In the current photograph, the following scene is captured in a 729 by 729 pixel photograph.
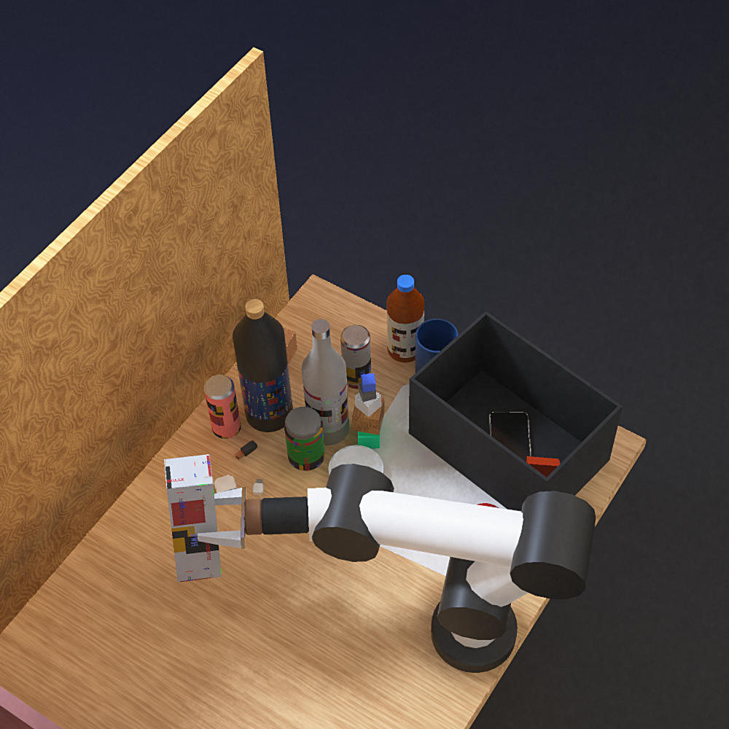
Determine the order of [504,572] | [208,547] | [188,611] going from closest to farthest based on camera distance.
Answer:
1. [504,572]
2. [208,547]
3. [188,611]

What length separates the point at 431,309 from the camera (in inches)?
136.26

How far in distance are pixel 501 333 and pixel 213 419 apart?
20.93 inches

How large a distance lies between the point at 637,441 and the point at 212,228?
0.85 metres

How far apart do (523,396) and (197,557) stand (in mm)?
699

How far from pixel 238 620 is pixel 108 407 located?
441mm

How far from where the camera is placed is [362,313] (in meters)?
2.57

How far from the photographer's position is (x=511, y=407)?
243.1cm

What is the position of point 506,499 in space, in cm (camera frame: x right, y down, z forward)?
(24.4, 23.2, 228.9)

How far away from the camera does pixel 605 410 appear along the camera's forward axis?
7.417 ft

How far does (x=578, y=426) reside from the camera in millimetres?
2356

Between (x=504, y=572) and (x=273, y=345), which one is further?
(x=273, y=345)

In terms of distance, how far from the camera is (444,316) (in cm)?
344.7

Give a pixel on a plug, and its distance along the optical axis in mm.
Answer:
(258, 487), 2333 mm

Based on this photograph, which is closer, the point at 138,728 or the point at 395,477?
the point at 138,728

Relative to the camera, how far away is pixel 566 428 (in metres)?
2.39

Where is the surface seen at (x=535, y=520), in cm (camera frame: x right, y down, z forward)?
(23.9, 21.7, 186.0)

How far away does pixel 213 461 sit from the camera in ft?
7.81
